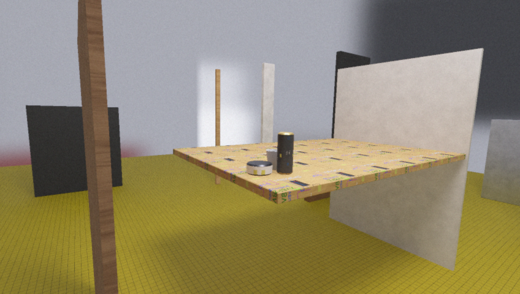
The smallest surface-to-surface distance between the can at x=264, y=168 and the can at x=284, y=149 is 1.5 cm.
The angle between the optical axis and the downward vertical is 82 deg.
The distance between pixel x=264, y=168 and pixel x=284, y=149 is 8.9 cm.
